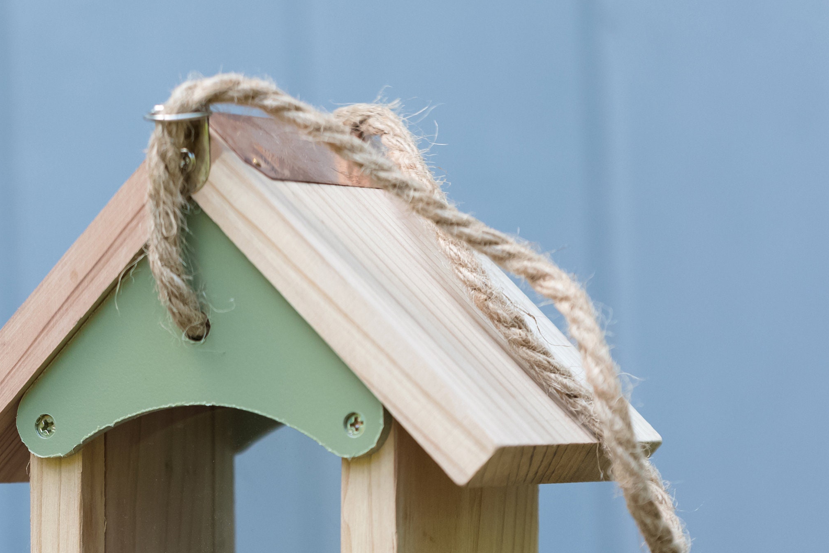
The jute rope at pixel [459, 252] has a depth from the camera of 65.7 cm.
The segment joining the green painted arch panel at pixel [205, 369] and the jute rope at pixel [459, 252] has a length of 7.9 cm.
